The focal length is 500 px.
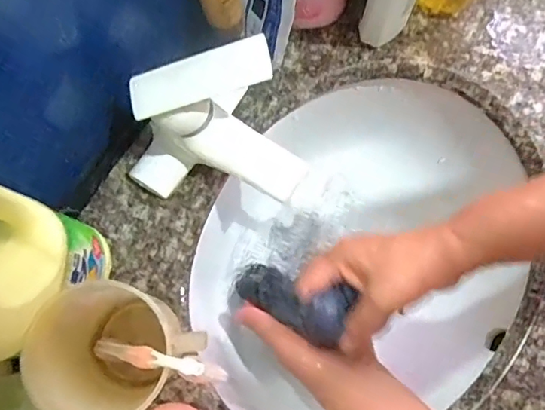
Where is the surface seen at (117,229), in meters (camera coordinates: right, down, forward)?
(-0.137, 0.022, 0.442)

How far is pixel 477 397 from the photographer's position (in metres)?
0.41

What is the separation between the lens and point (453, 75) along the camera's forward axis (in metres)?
0.47

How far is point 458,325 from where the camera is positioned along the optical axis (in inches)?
19.73

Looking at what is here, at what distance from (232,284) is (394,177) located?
0.22 m

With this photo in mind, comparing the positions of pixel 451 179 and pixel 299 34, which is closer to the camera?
pixel 299 34

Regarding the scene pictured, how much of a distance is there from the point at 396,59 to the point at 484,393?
303mm

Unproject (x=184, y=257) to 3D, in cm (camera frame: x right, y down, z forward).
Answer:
(-7.7, 4.6, 43.9)

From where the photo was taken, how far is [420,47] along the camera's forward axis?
18.71 inches

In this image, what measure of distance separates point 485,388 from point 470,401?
1.7cm

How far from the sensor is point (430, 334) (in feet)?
1.69

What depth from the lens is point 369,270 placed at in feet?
1.21

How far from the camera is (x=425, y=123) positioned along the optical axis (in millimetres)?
558

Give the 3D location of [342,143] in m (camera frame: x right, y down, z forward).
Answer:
(0.081, -0.071, 0.583)

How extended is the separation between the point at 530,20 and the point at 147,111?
14.67 inches

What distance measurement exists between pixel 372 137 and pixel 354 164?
0.120ft

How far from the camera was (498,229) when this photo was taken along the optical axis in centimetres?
33.9

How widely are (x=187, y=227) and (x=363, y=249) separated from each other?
0.521 ft

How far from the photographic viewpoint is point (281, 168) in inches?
15.88

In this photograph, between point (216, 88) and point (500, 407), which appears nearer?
point (216, 88)

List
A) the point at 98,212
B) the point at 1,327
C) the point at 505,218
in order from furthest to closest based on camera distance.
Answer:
the point at 98,212
the point at 505,218
the point at 1,327

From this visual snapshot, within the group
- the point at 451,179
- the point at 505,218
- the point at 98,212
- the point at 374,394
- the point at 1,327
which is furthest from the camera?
the point at 451,179

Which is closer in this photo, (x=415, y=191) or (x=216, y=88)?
(x=216, y=88)
